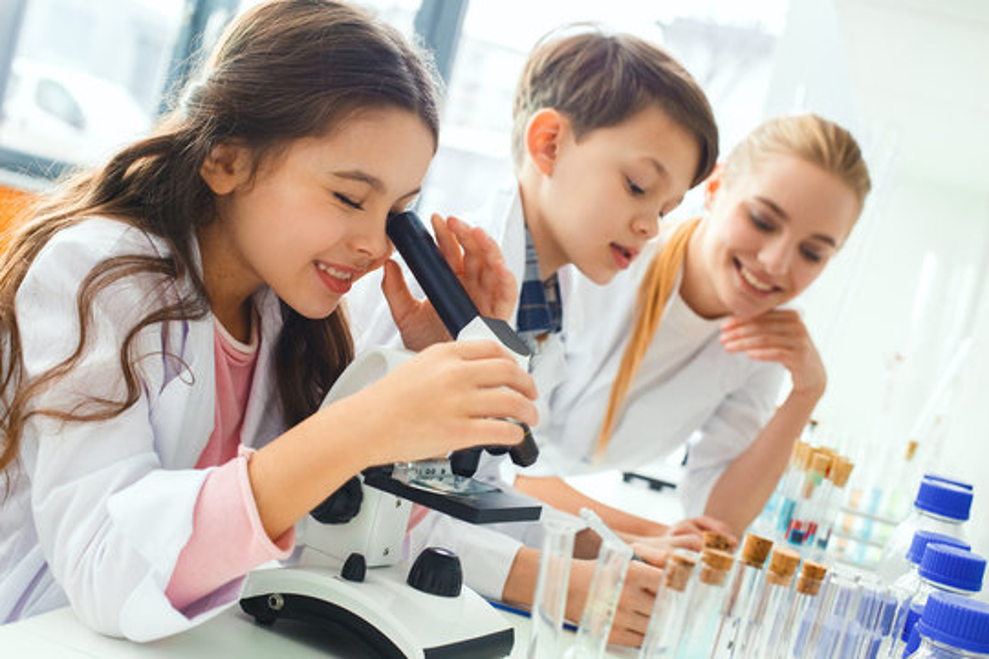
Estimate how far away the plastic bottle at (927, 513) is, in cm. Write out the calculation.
Edge pixels: (943, 477), (889, 583)
Actual span ≈ 12.8 cm
Span in pixels = √((943 - 889)² + (583 - 477)²) = 119 px
Focal length ≈ 960 px
Depth = focal length · actual span / span in pixels = 960 · 12.8 / 119 = 103.3 cm
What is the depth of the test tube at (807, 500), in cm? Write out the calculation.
Edge pixels: (826, 449), (794, 548)
Actual span ≈ 16.6 cm
Span in pixels = √((826 - 794)² + (548 - 449)²) = 104 px
Depth = focal length · actual span / span in pixels = 960 · 16.6 / 104 = 153.2 cm
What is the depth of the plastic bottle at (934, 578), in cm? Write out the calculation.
Edge pixels: (941, 544), (905, 658)
Actual span ≈ 9.8 cm
Span in pixels = √((941 - 905)² + (658 - 544)²) = 120 px
Depth = focal length · actual span / span in pixels = 960 · 9.8 / 120 = 78.4 cm
